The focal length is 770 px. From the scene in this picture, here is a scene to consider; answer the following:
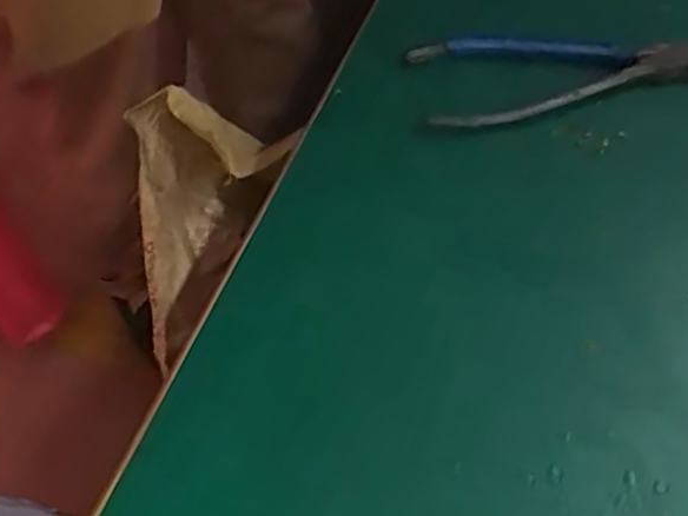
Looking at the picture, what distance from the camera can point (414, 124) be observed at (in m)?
0.338

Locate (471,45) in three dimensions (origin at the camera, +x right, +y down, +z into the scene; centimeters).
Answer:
(6.1, -10.2, 36.7)

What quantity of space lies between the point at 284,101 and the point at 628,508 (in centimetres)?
66.6

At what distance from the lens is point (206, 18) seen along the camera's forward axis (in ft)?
2.483

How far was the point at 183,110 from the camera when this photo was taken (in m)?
0.599

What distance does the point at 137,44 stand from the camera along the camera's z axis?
640 millimetres

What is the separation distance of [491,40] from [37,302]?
0.872 meters

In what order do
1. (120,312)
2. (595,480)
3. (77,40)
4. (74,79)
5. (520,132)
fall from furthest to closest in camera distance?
(120,312) → (74,79) → (77,40) → (520,132) → (595,480)

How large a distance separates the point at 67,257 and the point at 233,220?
445mm

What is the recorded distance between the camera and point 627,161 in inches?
13.13

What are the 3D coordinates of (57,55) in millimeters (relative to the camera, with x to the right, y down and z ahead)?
(-213, -150, 569)

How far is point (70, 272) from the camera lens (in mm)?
1040

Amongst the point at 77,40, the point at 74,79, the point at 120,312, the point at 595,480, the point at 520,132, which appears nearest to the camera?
the point at 595,480

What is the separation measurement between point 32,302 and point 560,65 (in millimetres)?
885

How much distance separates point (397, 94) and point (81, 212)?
666mm

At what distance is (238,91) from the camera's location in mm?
863

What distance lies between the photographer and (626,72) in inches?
13.92

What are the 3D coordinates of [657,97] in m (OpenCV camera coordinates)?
(0.144, -0.074, 0.349)

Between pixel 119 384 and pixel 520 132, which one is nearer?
pixel 520 132

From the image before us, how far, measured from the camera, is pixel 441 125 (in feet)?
1.090

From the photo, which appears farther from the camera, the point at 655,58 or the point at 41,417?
the point at 41,417

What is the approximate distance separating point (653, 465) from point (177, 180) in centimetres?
48.2
